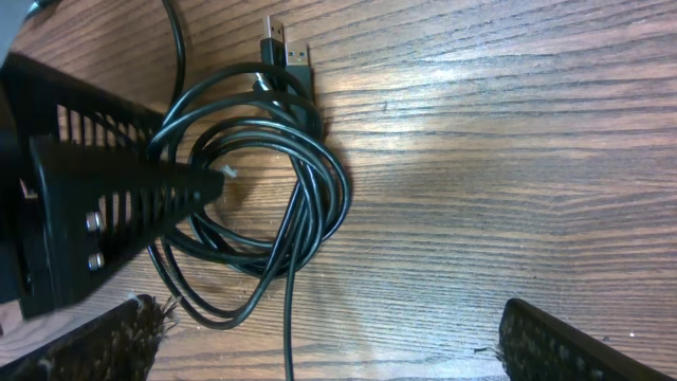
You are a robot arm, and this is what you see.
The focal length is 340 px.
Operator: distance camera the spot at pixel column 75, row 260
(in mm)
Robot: Roughly 122 mm.
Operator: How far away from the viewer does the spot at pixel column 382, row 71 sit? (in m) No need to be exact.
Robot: The spot at pixel column 382, row 71 sits about 0.18 m away.
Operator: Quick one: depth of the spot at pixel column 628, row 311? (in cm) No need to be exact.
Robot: It's roughly 16 cm from the lens.
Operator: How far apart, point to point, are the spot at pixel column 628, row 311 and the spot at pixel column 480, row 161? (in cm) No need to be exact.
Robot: My estimate is 10 cm.
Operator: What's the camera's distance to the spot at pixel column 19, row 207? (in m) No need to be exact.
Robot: About 0.11 m from the camera.
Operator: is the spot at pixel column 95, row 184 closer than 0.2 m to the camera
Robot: Yep.
